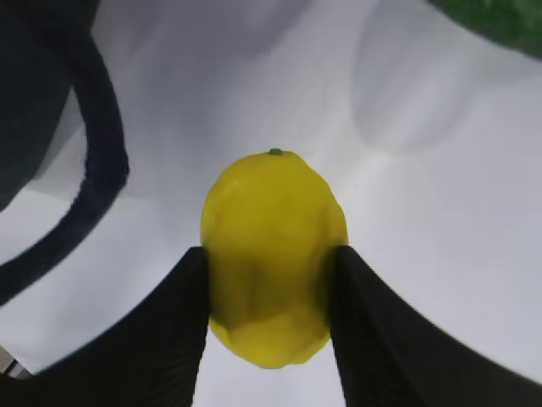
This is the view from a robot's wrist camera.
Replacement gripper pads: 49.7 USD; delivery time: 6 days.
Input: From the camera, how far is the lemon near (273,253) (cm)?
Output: 10.9 cm
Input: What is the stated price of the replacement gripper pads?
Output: 49.7 USD
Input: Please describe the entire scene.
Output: A yellow, rounded object resembling a lemon is positioned between two dark gripper fingers above a white surface. A dark object with a curved, handle-like loop is on the left, and part of a green object is visible in the upper right corner. Soft shadows fall across the white surface.
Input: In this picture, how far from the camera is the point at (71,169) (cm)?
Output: 26.0 cm
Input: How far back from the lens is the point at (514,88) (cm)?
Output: 17.1 cm
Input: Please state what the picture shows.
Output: The picture shows a yellow, lemon-like object between two dark gripper fingers over a white surface, with a dark looped object and a green object partly in view.
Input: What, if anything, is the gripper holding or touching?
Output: The gripper's dark fingers are holding a yellow, rounded object that resembles a lemon.
